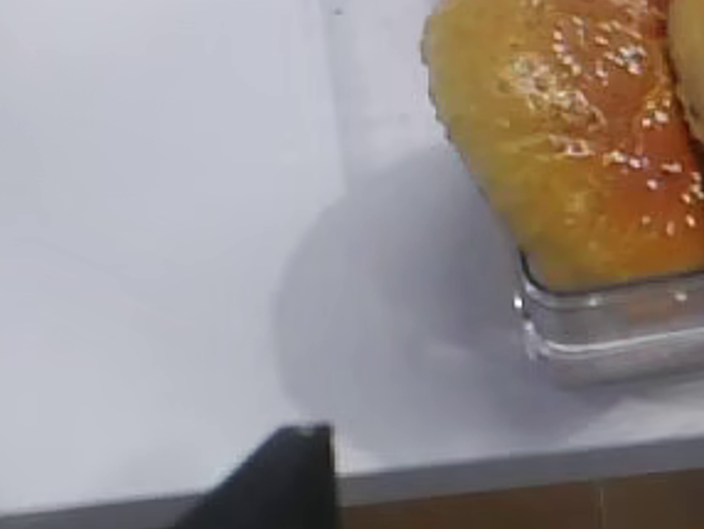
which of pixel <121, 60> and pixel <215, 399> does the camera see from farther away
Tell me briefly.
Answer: When pixel <121, 60> and pixel <215, 399> are compared by camera distance, the farther is pixel <121, 60>.
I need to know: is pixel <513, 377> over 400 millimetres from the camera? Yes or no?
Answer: No.
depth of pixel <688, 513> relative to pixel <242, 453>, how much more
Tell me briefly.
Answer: Seen from the camera, pixel <688, 513> lies further off than pixel <242, 453> by about 811 millimetres.
